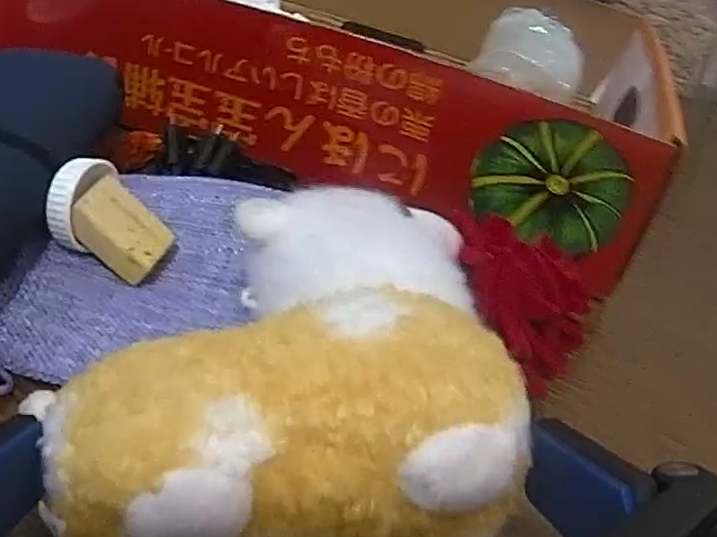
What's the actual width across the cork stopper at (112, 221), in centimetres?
2.6 centimetres.

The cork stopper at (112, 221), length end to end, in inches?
1.7 inches.

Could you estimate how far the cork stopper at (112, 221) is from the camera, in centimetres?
22.1 centimetres.

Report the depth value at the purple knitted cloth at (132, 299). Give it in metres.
0.221 metres.

